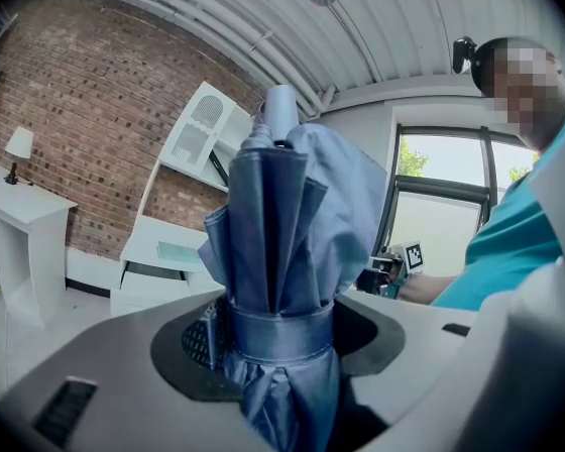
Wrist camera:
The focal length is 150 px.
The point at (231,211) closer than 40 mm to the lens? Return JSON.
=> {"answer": false}
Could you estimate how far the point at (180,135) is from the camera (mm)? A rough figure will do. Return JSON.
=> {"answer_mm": 769}
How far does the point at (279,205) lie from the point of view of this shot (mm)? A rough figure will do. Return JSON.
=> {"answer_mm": 66}
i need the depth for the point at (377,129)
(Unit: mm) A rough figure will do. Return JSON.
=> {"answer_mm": 1132}
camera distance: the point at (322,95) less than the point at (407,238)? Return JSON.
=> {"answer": false}
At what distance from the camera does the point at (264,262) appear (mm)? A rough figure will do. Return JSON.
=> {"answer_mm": 71}
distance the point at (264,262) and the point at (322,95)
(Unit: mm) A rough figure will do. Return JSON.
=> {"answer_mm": 2099}
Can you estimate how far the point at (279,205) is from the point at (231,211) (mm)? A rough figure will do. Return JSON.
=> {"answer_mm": 26}
